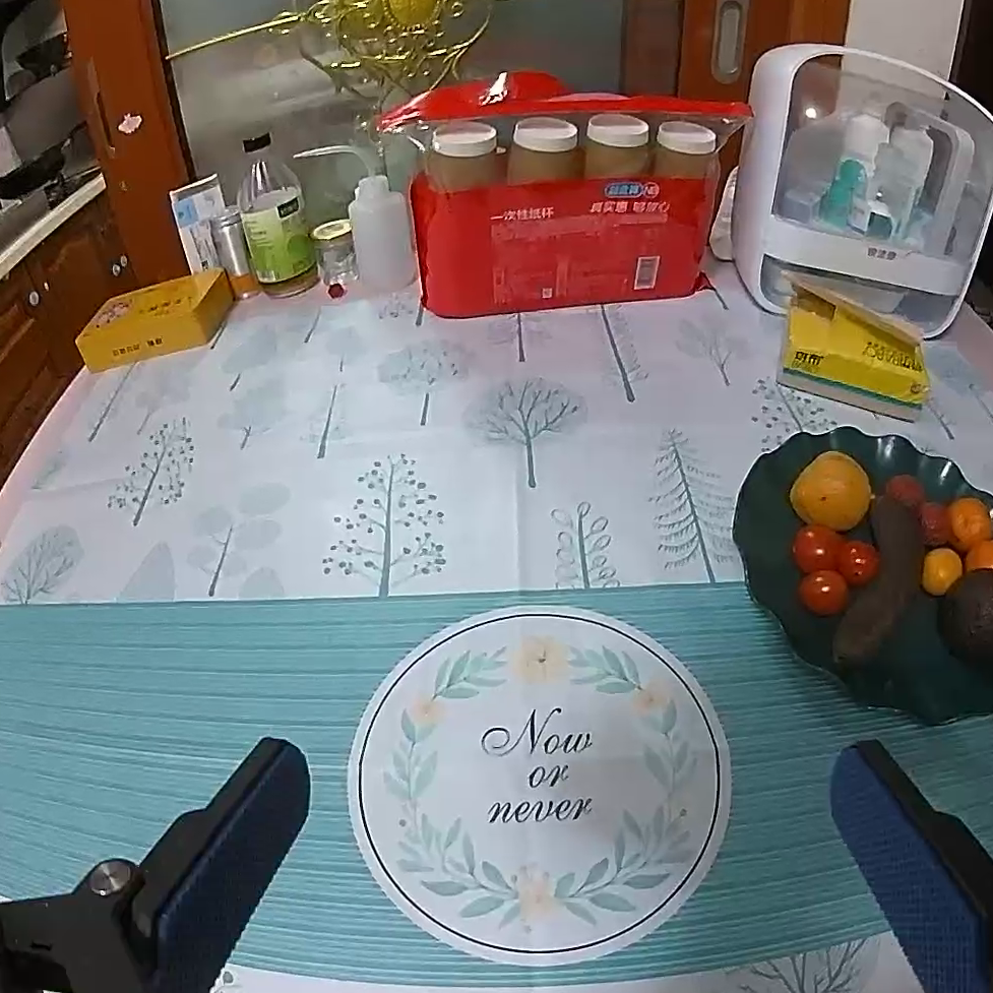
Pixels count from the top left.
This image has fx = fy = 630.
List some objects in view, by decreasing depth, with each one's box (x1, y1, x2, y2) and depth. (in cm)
1. white squeeze bottle: [238, 134, 317, 296], 56.3 cm
2. white squeeze bottle: [349, 175, 418, 293], 53.6 cm
3. yellow box: [76, 268, 233, 372], 52.9 cm
4. red plastic package: [378, 72, 751, 318], 49.7 cm
5. yellow tissue pack: [780, 274, 929, 420], 46.6 cm
6. small glass jar: [583, 114, 650, 179], 44.3 cm
7. small glass jar: [507, 117, 581, 184], 43.1 cm
8. small glass jar: [426, 121, 503, 192], 42.0 cm
9. red tomato: [884, 474, 926, 511], 39.5 cm
10. red tomato: [918, 502, 952, 549], 37.7 cm
11. orange fruit: [948, 496, 993, 554], 37.4 cm
12. orange fruit: [789, 451, 872, 532], 37.2 cm
13. red tomato: [792, 524, 846, 573], 36.7 cm
14. orange fruit: [921, 548, 964, 597], 35.2 cm
15. red tomato: [798, 570, 849, 616], 35.1 cm
16. red tomato: [836, 540, 880, 586], 34.5 cm
17. brown elongated vegetable: [833, 495, 925, 668], 32.5 cm

